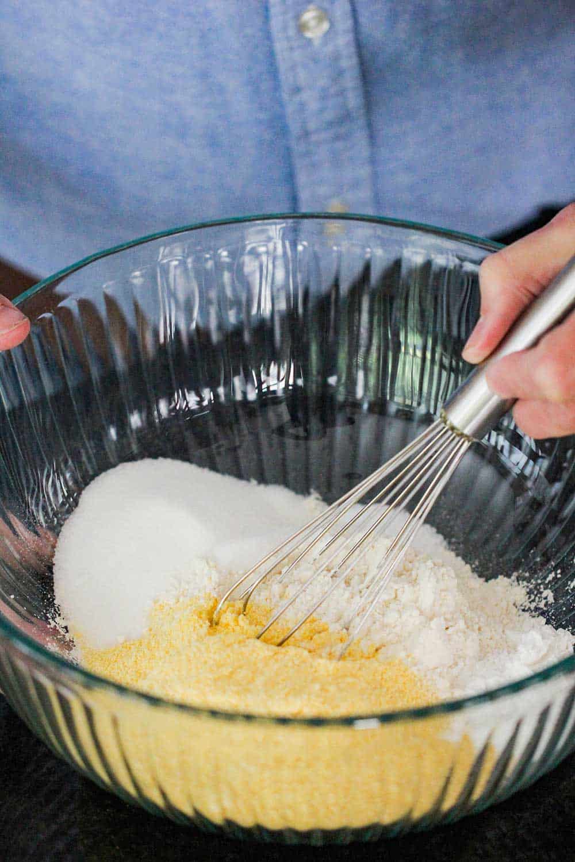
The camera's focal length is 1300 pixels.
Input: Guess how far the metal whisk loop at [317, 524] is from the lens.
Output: 466 millimeters.
